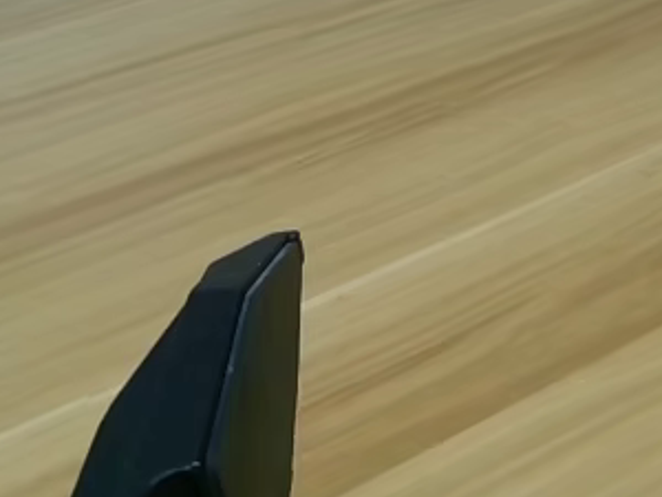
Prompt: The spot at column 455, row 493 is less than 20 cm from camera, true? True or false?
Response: false

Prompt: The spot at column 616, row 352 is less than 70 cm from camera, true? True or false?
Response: true

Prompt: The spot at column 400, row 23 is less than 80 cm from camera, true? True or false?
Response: true

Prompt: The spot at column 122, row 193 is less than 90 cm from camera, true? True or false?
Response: true

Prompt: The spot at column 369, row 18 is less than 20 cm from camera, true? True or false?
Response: false

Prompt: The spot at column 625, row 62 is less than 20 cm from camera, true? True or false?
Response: false

